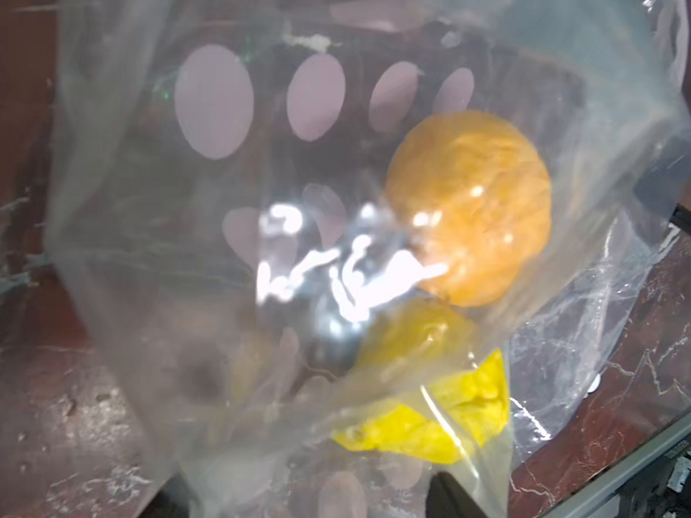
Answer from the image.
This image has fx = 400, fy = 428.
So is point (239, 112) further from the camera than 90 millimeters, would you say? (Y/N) Y.
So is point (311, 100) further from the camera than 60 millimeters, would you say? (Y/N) Y.
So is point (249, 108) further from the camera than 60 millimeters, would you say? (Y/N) Y.
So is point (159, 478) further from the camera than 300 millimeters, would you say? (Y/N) N.
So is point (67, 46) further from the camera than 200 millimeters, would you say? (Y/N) N.
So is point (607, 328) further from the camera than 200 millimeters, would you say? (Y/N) Y.
